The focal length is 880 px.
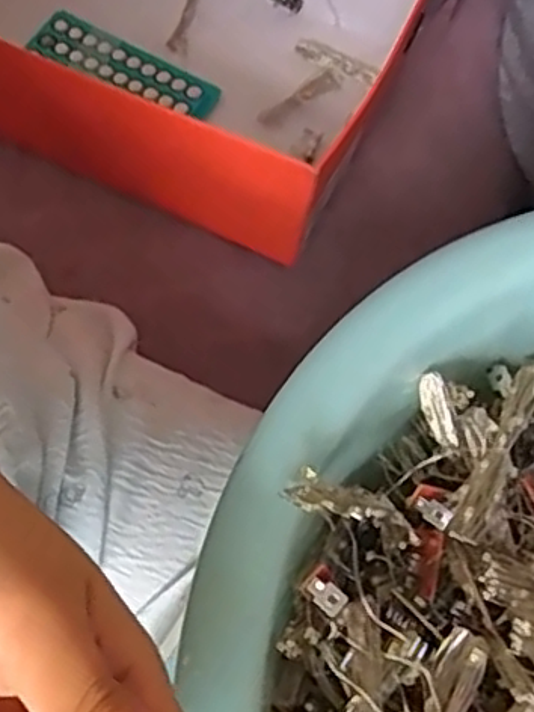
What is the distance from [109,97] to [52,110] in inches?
2.04

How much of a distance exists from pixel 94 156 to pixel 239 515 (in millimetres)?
320

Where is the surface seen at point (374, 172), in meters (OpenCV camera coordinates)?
(0.070, -0.121, 0.584)

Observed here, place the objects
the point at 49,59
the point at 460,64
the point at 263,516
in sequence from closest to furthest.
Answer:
the point at 263,516
the point at 49,59
the point at 460,64

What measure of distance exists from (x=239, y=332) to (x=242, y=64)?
190mm

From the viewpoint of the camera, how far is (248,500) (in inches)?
10.07

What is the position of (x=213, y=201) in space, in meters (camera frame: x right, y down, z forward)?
(-0.031, -0.088, 0.501)

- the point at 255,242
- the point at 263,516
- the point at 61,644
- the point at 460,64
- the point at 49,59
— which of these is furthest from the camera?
the point at 460,64

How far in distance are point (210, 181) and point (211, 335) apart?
0.094 meters

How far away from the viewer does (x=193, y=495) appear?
39.0 cm

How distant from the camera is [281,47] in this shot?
0.593m

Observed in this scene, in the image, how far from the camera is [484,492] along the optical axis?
11.40 inches

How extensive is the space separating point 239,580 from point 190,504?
144 mm

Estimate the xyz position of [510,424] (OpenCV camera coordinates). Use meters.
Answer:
(0.080, 0.023, 0.295)

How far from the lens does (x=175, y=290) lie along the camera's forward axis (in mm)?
531

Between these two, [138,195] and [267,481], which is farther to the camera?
[138,195]

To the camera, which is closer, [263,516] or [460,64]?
[263,516]

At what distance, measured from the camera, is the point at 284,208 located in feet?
1.563

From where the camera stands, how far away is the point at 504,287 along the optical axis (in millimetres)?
311

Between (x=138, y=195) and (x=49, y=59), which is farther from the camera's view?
(x=138, y=195)

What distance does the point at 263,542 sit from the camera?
251 millimetres

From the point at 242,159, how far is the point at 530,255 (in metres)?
0.188

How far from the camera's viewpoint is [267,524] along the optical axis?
25.2 centimetres
